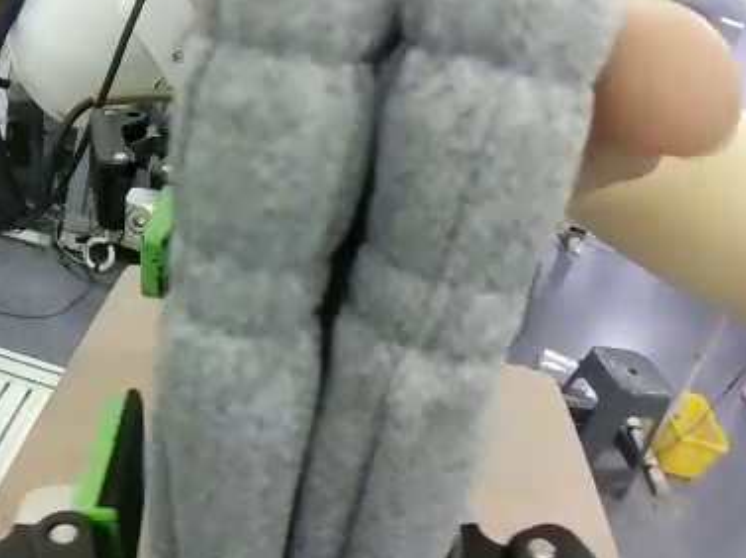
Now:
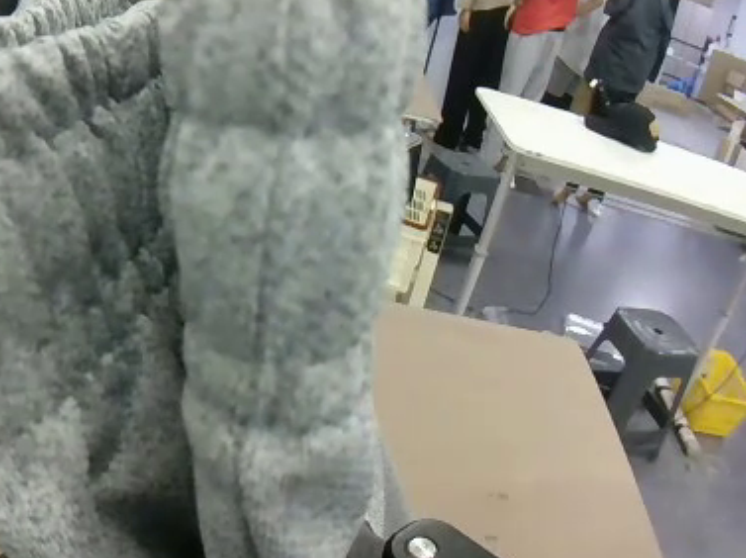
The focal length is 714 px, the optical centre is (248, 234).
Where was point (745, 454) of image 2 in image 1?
[713, 496]
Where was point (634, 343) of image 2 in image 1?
[608, 381]
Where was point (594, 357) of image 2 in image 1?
[568, 393]
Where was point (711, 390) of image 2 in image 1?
[682, 432]
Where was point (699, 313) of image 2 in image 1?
[674, 356]
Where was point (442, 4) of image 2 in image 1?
hidden
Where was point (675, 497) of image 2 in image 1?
[642, 536]
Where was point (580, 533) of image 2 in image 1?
out of view
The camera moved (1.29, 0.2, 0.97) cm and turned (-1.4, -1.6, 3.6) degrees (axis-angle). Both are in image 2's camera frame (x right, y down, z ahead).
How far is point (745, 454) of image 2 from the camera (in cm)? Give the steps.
In image 1: (713, 496)
Lens distortion: too large to triangulate
Depth by eye ~ 213.3 cm
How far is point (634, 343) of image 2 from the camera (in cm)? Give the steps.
In image 1: (608, 381)
Lens distortion: too large to triangulate
Depth by eye ~ 194.2 cm
